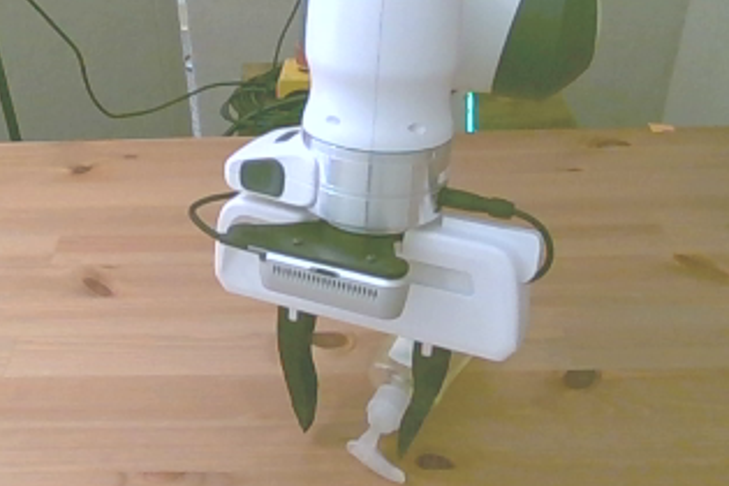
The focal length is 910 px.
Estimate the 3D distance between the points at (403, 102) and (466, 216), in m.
0.082
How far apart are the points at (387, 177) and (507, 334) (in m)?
0.117
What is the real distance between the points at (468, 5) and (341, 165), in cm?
12.9
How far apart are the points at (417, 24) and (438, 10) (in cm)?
1.3
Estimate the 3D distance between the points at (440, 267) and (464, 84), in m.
0.121
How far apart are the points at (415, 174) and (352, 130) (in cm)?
4.3
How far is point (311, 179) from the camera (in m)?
0.517
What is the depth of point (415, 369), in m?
0.565
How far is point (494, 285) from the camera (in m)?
0.513
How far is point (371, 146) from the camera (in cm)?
49.1
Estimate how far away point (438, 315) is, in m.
0.536
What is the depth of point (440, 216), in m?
0.529
